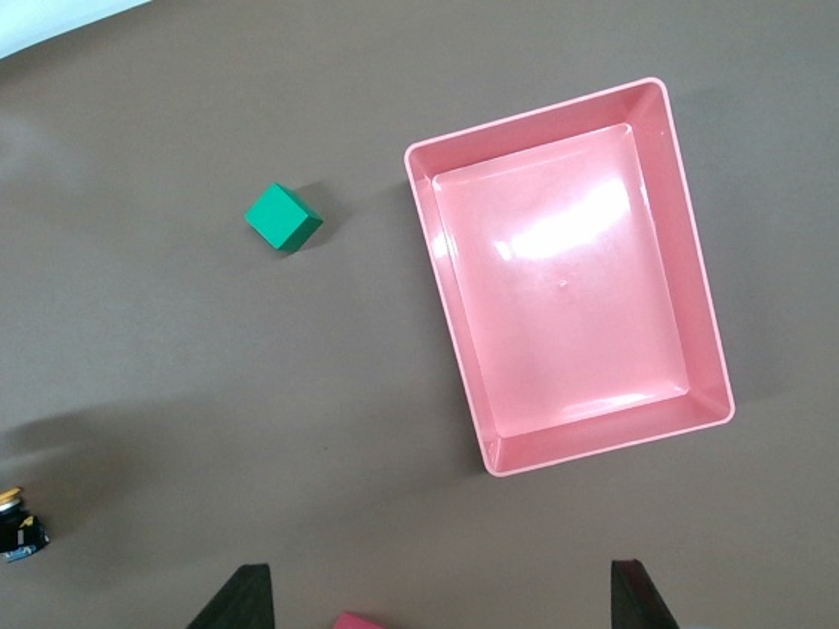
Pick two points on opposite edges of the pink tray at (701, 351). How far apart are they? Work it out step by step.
Actual size ≈ 32.4 cm
Opposite edges: (532, 112), (615, 447)
Apparent size = √((615 − 532)² + (447 − 112)²) = 345 px
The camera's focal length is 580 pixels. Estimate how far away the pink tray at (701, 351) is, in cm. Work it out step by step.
Depth = focal length × actual size / apparent size = 580 × 32.4 / 345 = 54.5 cm
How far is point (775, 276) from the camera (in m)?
0.612
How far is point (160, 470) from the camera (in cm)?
67.9
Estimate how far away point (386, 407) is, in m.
0.655
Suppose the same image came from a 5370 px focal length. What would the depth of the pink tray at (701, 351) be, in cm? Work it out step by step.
Depth = focal length × actual size / apparent size = 5370 × 32.4 / 345 = 504.3 cm
